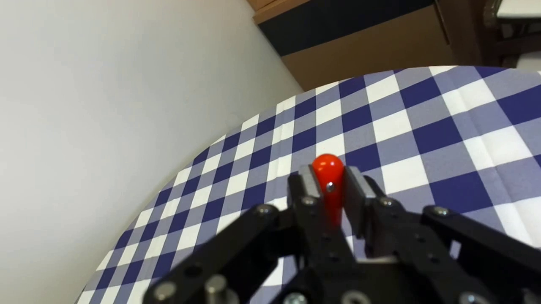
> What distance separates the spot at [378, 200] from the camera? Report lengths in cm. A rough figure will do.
13 centimetres.
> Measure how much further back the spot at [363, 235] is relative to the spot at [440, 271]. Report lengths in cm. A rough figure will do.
5 centimetres.
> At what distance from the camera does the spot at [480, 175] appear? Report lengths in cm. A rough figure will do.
29 centimetres.
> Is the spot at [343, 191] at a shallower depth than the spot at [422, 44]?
Yes.
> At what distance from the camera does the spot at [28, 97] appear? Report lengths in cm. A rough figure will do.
61 centimetres.
